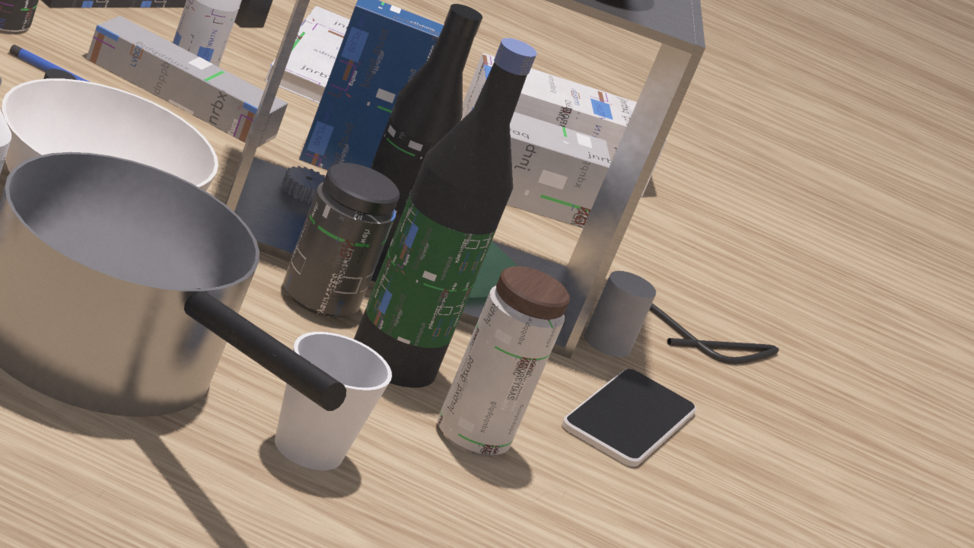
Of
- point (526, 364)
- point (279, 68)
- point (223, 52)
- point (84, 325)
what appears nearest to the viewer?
point (84, 325)

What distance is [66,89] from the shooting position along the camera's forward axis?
221.1 cm

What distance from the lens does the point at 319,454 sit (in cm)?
194.0

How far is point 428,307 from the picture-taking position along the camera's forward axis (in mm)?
2078

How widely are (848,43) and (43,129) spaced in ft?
4.74

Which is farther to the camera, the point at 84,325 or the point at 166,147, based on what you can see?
the point at 166,147

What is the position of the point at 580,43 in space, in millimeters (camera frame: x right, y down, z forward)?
(110, -269, 2984)

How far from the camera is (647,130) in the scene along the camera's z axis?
2.22m

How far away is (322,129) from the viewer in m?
2.41

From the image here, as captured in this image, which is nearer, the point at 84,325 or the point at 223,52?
the point at 84,325

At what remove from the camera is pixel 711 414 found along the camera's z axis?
2.27 metres

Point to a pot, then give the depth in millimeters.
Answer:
[119, 321], 1873 millimeters

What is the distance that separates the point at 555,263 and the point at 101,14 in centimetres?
53.7

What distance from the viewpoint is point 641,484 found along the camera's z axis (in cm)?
211.3

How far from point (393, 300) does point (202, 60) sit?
1.555 feet

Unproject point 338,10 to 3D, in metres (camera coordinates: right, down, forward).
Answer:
(-0.162, -0.289, 2.801)

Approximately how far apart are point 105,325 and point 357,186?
1.078ft

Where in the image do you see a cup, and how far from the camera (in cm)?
(339, 428), 192.8 cm

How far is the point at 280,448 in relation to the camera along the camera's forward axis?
195.3cm
